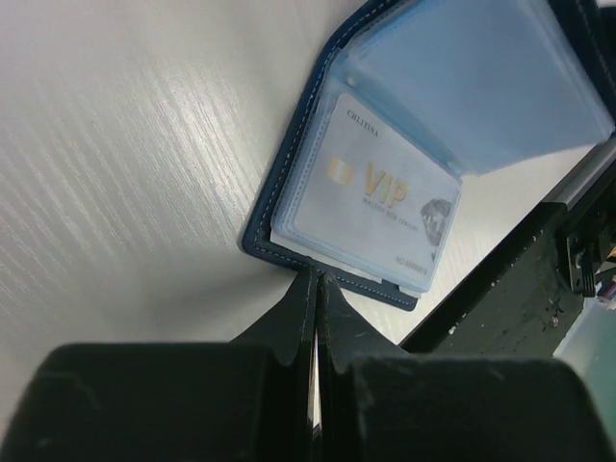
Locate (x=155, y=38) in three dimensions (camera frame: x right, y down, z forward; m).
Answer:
(-0.046, -0.056, 0.109)

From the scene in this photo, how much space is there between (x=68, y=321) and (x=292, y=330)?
7.0 cm

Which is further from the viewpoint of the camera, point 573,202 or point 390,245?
point 573,202

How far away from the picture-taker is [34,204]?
99 millimetres

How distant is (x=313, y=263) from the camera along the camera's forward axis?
150 millimetres

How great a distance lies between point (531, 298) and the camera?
27.5 cm

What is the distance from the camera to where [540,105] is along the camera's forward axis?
141 mm

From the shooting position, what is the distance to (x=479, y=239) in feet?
0.751

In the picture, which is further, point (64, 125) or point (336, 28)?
point (336, 28)

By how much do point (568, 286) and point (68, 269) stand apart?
34.4 cm

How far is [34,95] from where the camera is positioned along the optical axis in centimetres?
9.5

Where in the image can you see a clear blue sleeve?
(481, 87)

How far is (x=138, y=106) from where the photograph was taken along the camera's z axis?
0.109m

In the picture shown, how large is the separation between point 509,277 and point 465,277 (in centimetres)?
4.4

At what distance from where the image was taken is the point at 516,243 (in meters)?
0.259

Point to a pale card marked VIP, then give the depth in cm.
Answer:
(375,197), 15.4 cm

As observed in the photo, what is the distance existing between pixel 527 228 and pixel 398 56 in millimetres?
189

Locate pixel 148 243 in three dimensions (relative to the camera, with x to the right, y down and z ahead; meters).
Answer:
(-0.052, 0.004, 0.118)

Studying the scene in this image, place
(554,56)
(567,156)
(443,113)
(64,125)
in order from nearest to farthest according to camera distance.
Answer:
(64,125)
(554,56)
(443,113)
(567,156)
